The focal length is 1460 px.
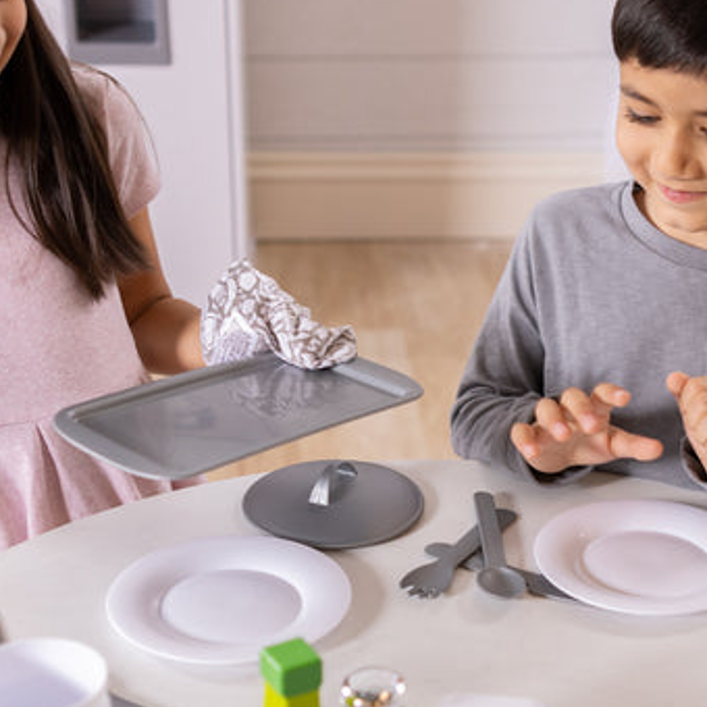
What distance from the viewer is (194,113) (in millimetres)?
2867

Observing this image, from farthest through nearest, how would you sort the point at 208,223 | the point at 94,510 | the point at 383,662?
1. the point at 208,223
2. the point at 94,510
3. the point at 383,662

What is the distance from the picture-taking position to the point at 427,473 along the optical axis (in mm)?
1197

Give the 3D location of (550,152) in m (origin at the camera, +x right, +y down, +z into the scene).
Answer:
(0.48, -0.48, 3.55)

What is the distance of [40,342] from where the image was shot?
1407 mm

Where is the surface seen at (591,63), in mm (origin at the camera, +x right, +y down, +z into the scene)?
(562, -681, 3456)

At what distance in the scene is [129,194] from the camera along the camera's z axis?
1.50m

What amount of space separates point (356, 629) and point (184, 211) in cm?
203

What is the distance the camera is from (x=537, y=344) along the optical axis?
1401 millimetres

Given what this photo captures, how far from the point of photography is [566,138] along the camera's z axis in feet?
11.6

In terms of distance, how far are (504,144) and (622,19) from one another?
234 cm

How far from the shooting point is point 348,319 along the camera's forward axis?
314 centimetres

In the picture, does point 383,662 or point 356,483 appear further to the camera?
point 356,483

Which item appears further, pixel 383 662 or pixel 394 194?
pixel 394 194

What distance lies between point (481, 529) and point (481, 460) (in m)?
0.15

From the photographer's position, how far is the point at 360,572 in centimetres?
106

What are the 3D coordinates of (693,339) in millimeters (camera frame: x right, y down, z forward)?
(306, -12, 1299)

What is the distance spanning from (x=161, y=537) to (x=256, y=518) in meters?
0.07

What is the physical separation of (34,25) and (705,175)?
0.61m

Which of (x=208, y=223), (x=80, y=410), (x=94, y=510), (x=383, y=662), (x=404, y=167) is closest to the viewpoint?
(x=383, y=662)

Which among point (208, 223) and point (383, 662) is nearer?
point (383, 662)

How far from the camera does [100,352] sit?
1450 mm

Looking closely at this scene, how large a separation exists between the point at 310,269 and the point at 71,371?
2022mm
